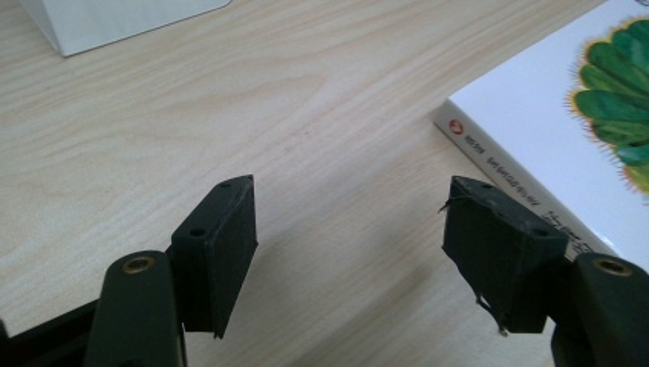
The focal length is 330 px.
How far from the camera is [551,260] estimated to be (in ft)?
0.215

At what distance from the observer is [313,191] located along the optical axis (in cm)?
12.4

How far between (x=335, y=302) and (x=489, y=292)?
0.048 metres

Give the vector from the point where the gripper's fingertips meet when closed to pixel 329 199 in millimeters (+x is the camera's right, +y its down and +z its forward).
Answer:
(-8, 0, 11)

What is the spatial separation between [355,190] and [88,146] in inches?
4.15

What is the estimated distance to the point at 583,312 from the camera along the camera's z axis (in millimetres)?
56

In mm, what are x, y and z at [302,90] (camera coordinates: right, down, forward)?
(-9, -40, 145)

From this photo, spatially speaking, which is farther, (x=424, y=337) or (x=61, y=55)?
(x=61, y=55)

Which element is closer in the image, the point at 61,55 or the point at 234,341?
the point at 234,341

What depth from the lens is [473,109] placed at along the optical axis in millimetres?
129

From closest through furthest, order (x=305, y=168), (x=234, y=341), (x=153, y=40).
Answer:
(x=234, y=341) < (x=305, y=168) < (x=153, y=40)

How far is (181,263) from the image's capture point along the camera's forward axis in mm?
66

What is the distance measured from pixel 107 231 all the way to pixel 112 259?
1.0 centimetres

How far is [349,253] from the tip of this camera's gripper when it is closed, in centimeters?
1.8

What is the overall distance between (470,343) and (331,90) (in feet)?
0.359

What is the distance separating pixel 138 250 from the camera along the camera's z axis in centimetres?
11.2

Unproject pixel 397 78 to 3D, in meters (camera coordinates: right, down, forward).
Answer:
(0.034, -0.048, 0.151)

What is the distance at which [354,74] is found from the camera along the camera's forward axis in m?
0.151

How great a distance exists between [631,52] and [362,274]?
15.7cm

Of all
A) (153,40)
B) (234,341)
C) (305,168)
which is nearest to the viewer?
(234,341)

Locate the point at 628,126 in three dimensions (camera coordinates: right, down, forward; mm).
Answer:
(119, -22, 129)

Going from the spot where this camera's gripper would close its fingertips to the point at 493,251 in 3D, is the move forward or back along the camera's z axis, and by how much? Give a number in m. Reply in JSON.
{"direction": "back", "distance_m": 0.037}

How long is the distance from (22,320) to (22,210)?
0.038 meters

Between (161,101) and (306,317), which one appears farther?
(161,101)

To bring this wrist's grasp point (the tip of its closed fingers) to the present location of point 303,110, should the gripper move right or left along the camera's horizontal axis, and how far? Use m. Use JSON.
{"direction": "left", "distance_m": 0.019}

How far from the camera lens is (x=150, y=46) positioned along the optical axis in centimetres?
15.2

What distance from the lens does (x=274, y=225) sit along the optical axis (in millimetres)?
118
